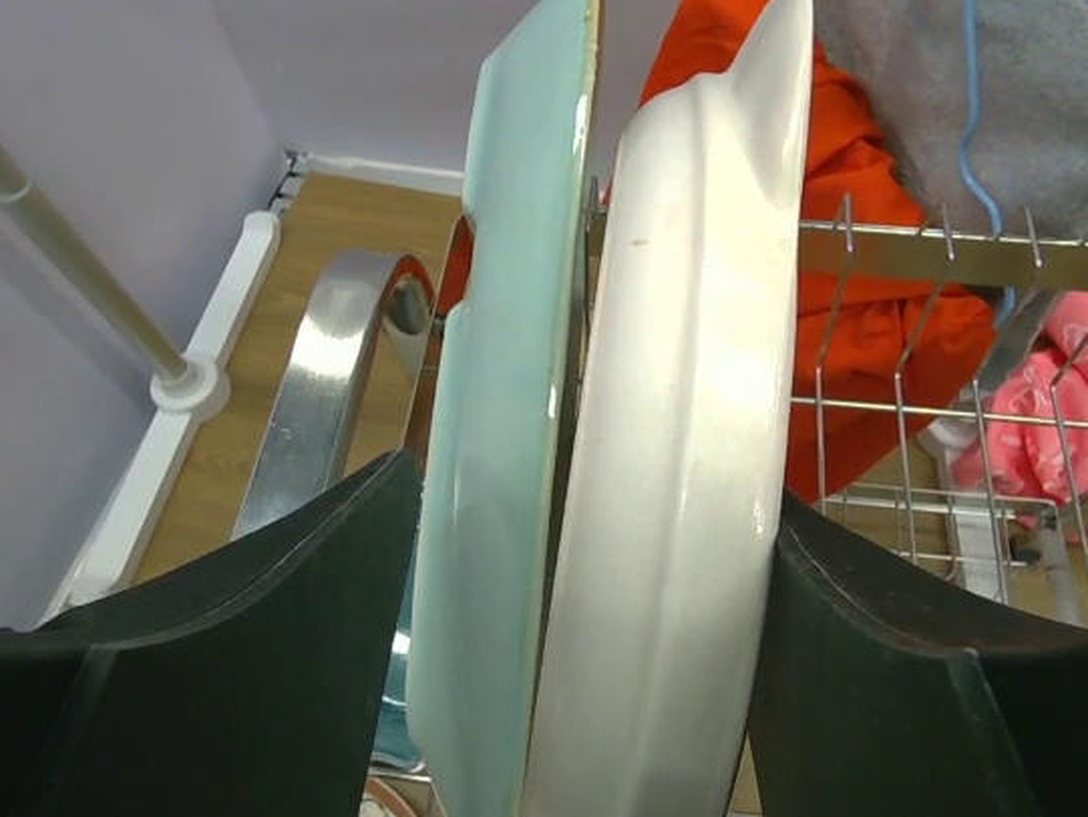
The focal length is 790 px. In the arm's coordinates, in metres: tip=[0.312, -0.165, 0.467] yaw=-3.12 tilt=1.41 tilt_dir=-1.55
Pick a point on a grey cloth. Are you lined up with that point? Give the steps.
Grey cloth: pixel (1074, 17)
Where the gripper would land if it went straight down: (560, 473)
Offset right in the image ~ 0.160 m
Offset up in the image ~ 0.164 m
Image right, in the arm's axes = (cos(yaw), sin(yaw)) = (cos(-3.12), sin(-3.12)) = (-1.000, -0.022)
Image up, in the arm's axes = (-sin(yaw), cos(yaw)) = (0.022, -1.000)
Move = offset right * image right + offset up * image up = 0.160 * (-1.000, -0.022) + 0.164 * (0.022, -1.000) = (-0.156, -0.168) m
Goal = tip + move = (0.312, -0.165) + (-0.156, -0.168) = (0.156, -0.333) m
Length of the move = sqrt((-0.156)**2 + (-0.168)**2) = 0.229 m
Lined up (within 0.02 m)? 0.229 >= 0.02, so no
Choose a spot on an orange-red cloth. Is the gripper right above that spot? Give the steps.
Orange-red cloth: pixel (877, 318)
Where the gripper would land if it went straight down: (560, 473)
Offset right in the image ~ 0.137 m
Offset up in the image ~ 0.142 m
Image right, in the arm's axes = (cos(yaw), sin(yaw)) = (cos(-3.12), sin(-3.12)) = (-1.000, -0.022)
Image up, in the arm's axes = (-sin(yaw), cos(yaw)) = (0.022, -1.000)
Move = offset right * image right + offset up * image up = 0.137 * (-1.000, -0.022) + 0.142 * (0.022, -1.000) = (-0.134, -0.145) m
Goal = tip + move = (0.312, -0.165) + (-0.134, -0.145) = (0.178, -0.310) m
Length of the move = sqrt((-0.134)**2 + (-0.145)**2) = 0.197 m
Lined up (within 0.02 m)? 0.197 >= 0.02, so no
